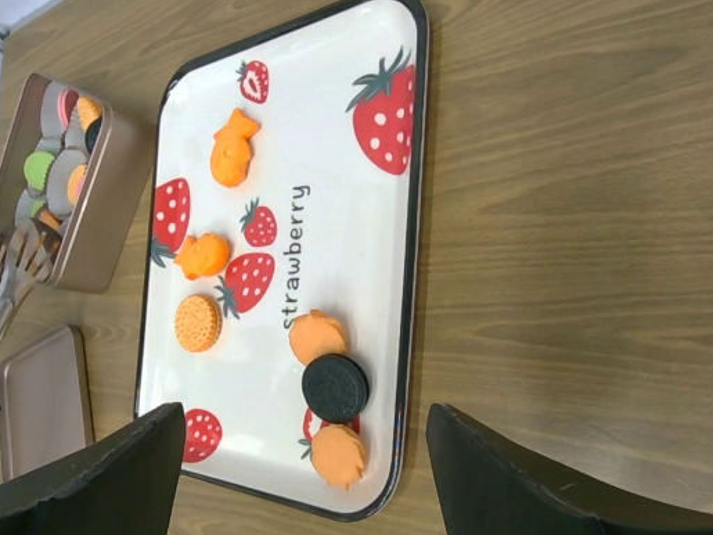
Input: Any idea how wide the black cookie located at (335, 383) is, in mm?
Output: Approx. 45 millimeters
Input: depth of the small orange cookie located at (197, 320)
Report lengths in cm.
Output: Approx. 44.6 centimeters
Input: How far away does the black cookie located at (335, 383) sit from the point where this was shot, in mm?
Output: Approx. 350 millimeters
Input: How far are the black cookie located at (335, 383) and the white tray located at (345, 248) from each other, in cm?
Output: Approx. 9.5 centimeters
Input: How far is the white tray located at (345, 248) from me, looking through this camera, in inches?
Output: Approx. 14.8 inches
